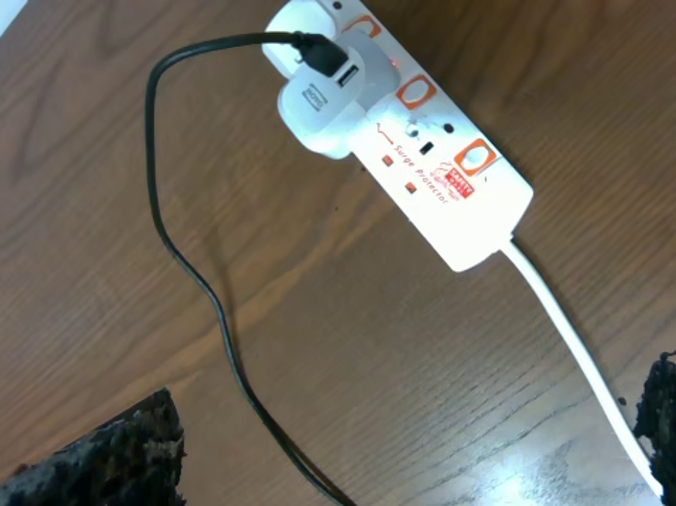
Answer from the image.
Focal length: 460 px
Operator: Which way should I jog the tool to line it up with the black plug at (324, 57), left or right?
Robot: Left
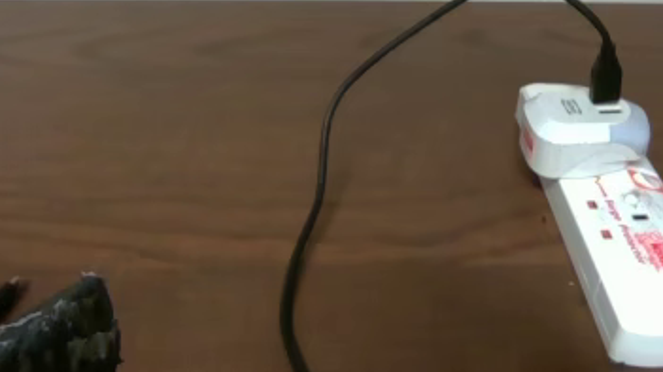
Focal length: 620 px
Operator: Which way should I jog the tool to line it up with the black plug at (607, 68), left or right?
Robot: Right
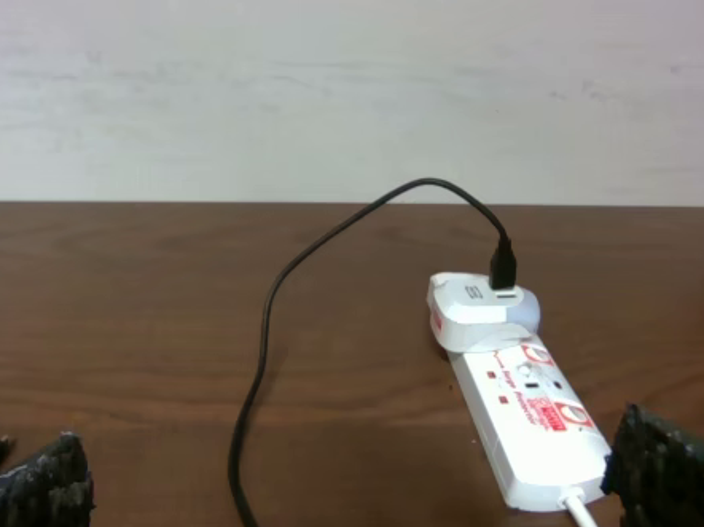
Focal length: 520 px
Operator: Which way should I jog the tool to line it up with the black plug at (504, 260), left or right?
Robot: Right
